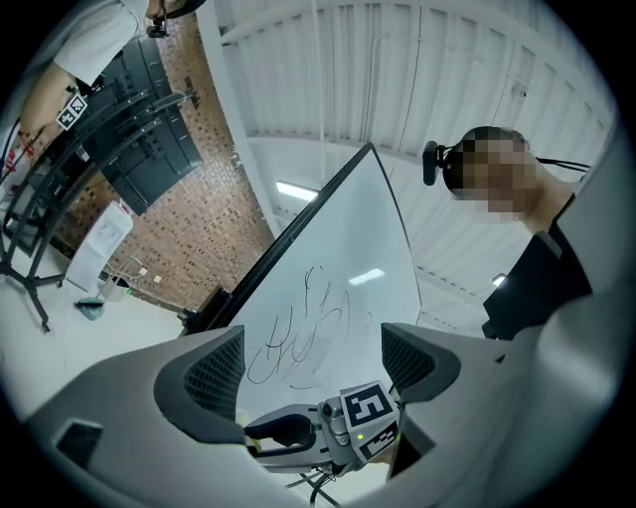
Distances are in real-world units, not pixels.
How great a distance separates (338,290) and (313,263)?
3.71 inches

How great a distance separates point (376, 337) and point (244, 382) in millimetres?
441

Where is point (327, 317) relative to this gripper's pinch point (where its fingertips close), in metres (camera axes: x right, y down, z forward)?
(0.019, 0.087, 0.182)

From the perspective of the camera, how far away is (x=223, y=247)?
243.0 cm

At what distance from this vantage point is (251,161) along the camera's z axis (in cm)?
219.3

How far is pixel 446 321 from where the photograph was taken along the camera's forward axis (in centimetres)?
313.9

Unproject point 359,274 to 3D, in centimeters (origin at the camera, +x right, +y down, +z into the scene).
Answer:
(11.3, 6.1, 36.6)

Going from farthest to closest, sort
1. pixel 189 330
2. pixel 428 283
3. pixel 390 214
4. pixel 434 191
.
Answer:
pixel 428 283, pixel 434 191, pixel 390 214, pixel 189 330

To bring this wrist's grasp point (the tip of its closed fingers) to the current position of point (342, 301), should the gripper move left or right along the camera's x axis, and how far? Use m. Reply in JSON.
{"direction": "right", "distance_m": 0.055}

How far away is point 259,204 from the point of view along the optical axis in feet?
9.263

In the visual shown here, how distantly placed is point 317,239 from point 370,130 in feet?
5.558

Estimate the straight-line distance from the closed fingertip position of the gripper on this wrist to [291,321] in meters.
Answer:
0.149

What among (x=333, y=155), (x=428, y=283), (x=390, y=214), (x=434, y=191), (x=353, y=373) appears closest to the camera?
(x=353, y=373)

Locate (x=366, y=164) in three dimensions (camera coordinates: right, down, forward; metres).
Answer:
(0.156, -0.260, 0.401)

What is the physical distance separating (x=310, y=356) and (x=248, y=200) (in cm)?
281.0

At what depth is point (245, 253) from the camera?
3007 mm

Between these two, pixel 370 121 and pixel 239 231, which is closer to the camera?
pixel 370 121

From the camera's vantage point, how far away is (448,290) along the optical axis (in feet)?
7.240

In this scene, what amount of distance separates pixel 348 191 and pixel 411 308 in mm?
856

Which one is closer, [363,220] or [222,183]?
[363,220]

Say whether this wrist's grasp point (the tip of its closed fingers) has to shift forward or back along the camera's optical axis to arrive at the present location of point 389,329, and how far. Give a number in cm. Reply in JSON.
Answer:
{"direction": "back", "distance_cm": 3.1}

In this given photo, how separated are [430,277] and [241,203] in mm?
3706

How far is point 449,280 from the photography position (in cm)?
217.8

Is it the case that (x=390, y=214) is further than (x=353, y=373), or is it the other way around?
(x=390, y=214)

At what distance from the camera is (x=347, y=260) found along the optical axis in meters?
0.332

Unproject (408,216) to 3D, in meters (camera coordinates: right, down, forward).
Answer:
(1.295, -0.460, 1.827)

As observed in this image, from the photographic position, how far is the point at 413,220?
1.827 m
